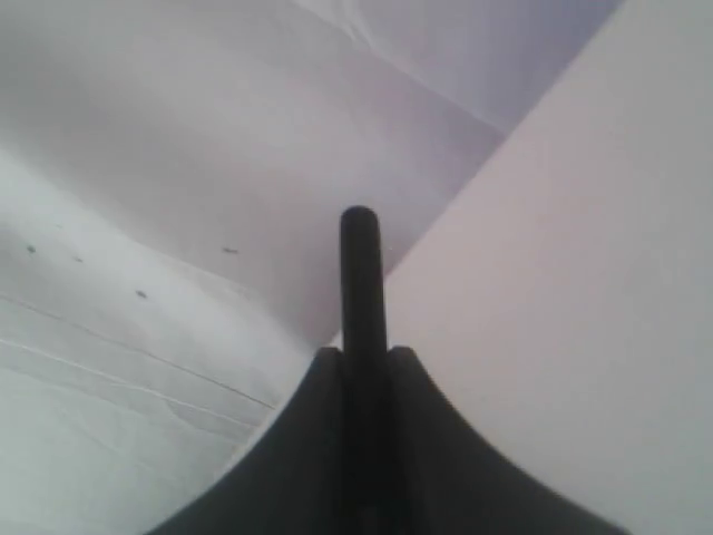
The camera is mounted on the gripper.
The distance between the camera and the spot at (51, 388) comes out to 24.2 inches.
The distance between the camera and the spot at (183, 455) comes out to 26.9 inches.
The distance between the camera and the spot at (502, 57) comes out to 15.9 inches.
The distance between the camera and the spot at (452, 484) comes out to 2.7 inches.
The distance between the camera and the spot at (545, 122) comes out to 12.9 inches.
